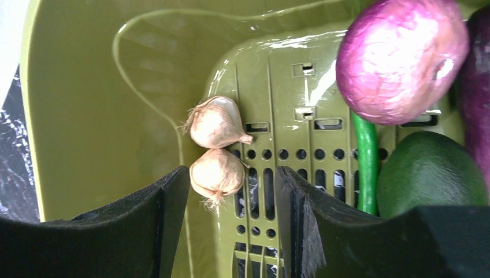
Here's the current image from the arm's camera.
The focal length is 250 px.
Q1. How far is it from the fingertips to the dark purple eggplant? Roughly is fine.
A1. 0.14 m

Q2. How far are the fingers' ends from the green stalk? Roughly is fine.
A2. 0.11 m

